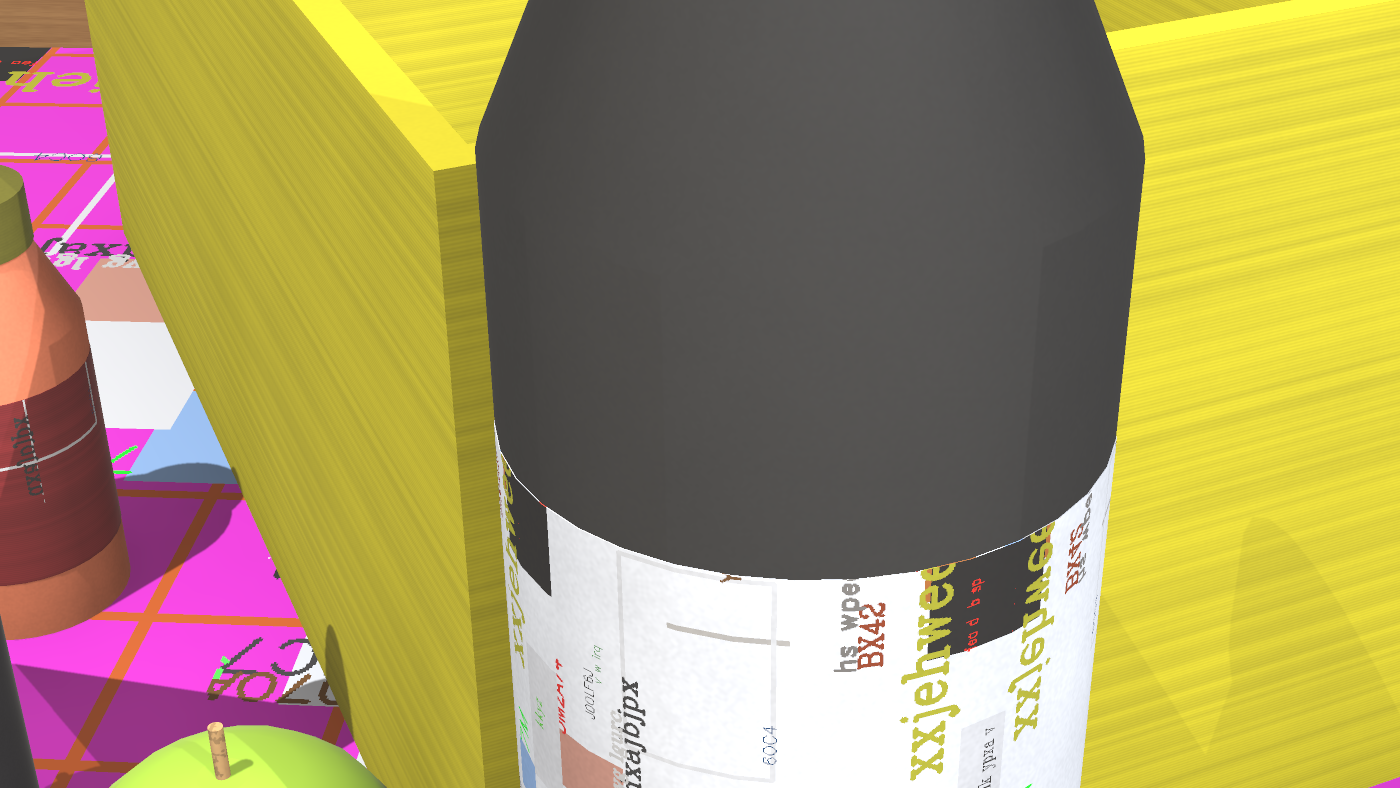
Question: Can you estimate how far the point at <1349, 234> is from the point at <125, 367>? Use cm.
Answer: 35.9

Question: Between the point at <912, 511> and the point at <1124, 526>, which is further from where the shot was taken?
Answer: point at <1124, 526>

Question: Work out how far the point at <796, 726> is from the camera's viewpoint. Use cm.
Answer: 22.6

Question: What's the straight distance from the point at <796, 726> over to the point at <1374, 295>? Use cm.
Answer: 16.8

Question: Depth of the point at <125, 367> from the viewer? Use cm.
Answer: 57.1

Question: Quick one: the point at <1349, 234> or the point at <781, 271>, which is farther out from the camera?
Answer: point at <1349, 234>

Question: Check whether the distance from the camera to the point at <1374, 295> exceeds 80 cm.
Answer: No

